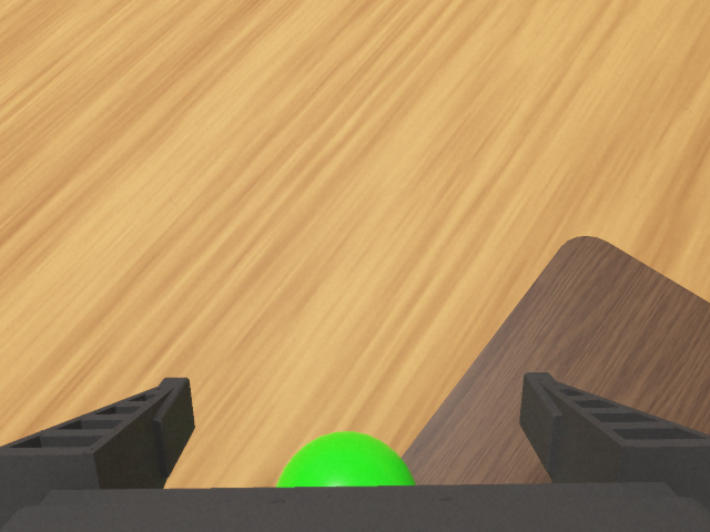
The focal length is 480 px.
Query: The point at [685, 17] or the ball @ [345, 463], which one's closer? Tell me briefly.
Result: Closer: the ball @ [345, 463]
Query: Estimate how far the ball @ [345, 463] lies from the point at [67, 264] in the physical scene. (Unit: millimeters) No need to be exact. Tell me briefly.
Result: roughly 201 millimetres
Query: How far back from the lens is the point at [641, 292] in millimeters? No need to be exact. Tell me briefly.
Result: About 239 millimetres.
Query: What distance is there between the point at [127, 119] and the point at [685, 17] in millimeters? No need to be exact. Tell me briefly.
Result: It comes to 370 millimetres.
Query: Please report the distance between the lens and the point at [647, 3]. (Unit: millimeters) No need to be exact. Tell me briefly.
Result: Its depth is about 320 millimetres.
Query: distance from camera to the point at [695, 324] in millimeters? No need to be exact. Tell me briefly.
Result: Around 230 millimetres.
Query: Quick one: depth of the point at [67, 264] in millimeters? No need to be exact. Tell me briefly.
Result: 269 millimetres, roughly.
